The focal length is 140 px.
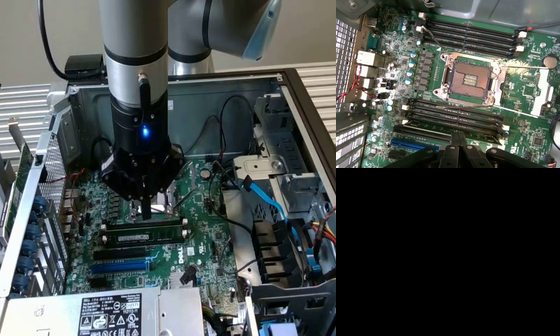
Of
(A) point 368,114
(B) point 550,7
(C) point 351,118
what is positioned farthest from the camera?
(A) point 368,114

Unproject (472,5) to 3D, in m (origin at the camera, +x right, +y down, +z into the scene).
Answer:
(0.033, -0.106, 0.181)

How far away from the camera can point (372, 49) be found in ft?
0.695

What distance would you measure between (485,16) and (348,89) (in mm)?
216

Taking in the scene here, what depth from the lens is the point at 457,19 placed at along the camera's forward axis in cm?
21.3

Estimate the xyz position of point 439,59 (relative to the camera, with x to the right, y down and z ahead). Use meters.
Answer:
(-0.013, -0.041, 0.215)

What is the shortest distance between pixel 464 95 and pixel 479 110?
3.3 cm

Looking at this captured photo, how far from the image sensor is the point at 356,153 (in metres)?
0.206

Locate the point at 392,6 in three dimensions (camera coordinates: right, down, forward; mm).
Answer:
(-88, -126, 217)

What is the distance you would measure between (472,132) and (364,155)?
177mm

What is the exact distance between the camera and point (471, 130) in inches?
8.43

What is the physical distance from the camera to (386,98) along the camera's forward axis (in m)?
0.218

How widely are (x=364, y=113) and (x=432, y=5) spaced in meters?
0.195

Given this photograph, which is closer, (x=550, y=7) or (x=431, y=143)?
(x=550, y=7)

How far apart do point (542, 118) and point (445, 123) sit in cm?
15.0

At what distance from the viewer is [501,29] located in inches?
8.27

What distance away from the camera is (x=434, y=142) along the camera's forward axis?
0.216m

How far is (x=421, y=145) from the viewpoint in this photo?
211 mm

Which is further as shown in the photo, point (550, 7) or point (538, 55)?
point (538, 55)

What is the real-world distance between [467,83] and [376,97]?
0.135 metres

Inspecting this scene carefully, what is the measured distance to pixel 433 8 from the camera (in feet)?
0.681

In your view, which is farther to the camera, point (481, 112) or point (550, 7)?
point (481, 112)

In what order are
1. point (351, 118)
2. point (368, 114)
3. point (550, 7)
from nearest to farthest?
point (550, 7), point (351, 118), point (368, 114)
